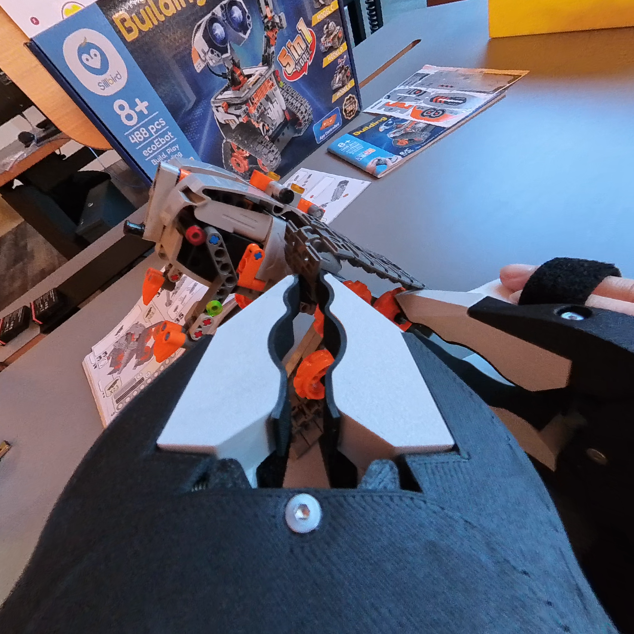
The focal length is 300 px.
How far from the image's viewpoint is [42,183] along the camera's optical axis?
1221 mm

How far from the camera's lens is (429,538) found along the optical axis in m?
0.049

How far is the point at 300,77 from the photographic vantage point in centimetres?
36.1

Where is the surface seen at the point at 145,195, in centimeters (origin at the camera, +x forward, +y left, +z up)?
(259.1, 152.1, 110.1)

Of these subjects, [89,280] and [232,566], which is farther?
[89,280]

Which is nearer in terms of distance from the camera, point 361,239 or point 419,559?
point 419,559

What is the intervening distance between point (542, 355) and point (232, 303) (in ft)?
0.788

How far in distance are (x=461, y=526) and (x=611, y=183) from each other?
312 millimetres

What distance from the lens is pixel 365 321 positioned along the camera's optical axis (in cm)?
10.1

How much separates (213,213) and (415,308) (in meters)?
0.117

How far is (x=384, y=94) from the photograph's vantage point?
455mm

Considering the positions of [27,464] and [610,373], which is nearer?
[610,373]

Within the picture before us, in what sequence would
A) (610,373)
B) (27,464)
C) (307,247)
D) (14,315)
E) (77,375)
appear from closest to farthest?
(610,373)
(307,247)
(27,464)
(77,375)
(14,315)

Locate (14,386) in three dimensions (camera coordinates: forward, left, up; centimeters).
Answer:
(36.0, 36.3, -8.1)

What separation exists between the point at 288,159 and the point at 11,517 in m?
0.472

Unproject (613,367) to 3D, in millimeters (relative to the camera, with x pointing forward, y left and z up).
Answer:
(94, -89, -15)

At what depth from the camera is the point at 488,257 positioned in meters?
0.238

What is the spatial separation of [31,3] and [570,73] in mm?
574

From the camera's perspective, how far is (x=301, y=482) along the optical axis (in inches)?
7.72

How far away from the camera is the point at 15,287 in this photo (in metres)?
2.349

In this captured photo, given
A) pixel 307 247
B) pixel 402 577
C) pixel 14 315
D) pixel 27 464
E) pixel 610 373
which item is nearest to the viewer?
pixel 402 577

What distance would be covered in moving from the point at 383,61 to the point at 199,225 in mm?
603

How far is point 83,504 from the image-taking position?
2.21 inches
